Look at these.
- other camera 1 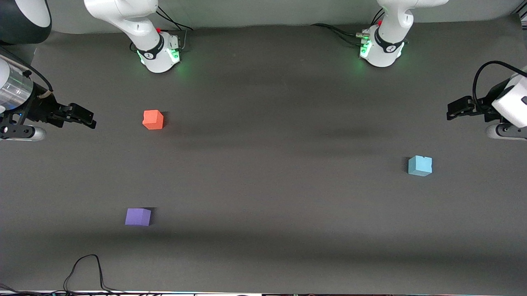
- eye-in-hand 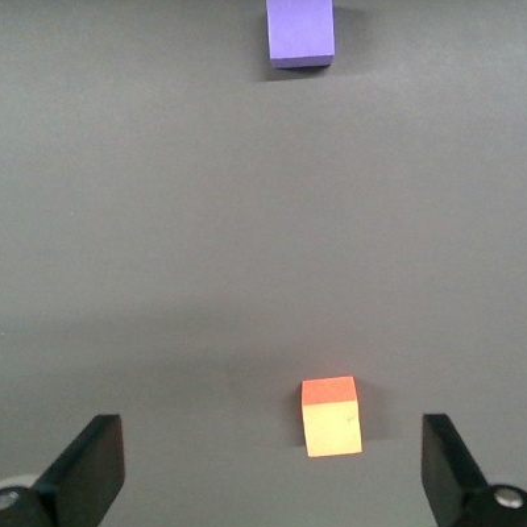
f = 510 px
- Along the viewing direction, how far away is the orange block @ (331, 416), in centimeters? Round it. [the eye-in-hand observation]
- It's roughly 55 centimetres from the lens.
